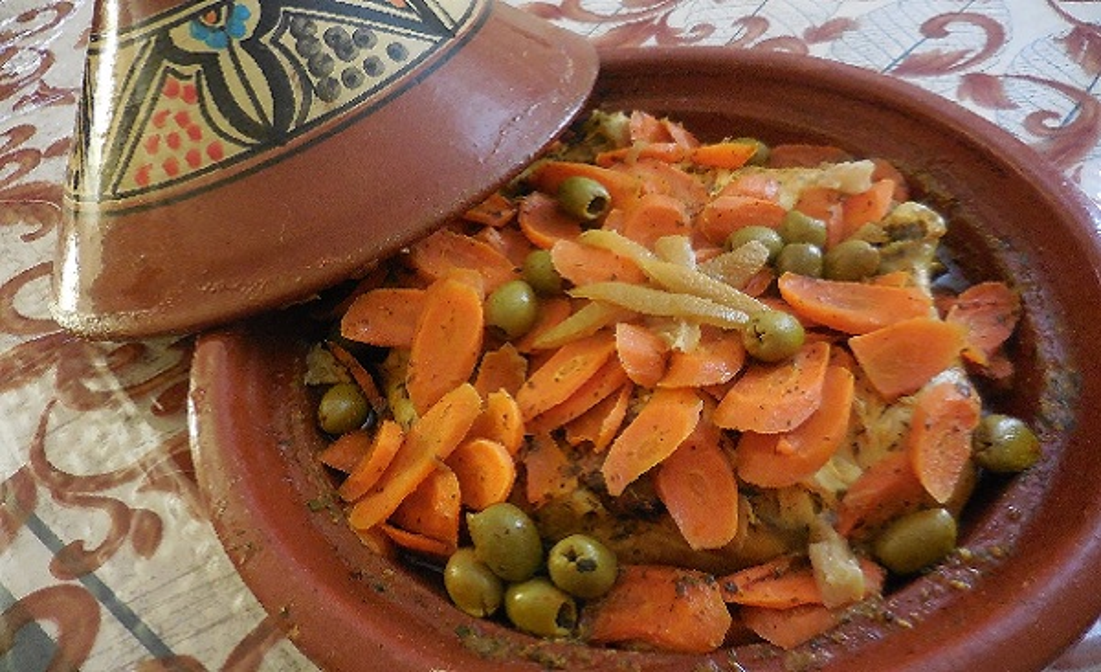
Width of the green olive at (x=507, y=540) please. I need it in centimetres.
The green olive at (x=507, y=540): about 1.9 centimetres.
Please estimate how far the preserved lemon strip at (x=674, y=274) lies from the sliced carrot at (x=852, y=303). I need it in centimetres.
They're about 5.6 centimetres apart.
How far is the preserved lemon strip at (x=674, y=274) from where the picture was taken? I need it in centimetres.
About 41.3 centimetres from the camera.
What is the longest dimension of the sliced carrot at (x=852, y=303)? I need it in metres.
Around 0.047 metres, longest side.
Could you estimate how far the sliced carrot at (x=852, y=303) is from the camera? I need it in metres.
The sliced carrot at (x=852, y=303) sits about 0.412 metres away.
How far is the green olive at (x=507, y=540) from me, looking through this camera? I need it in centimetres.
38.4 centimetres, roughly.
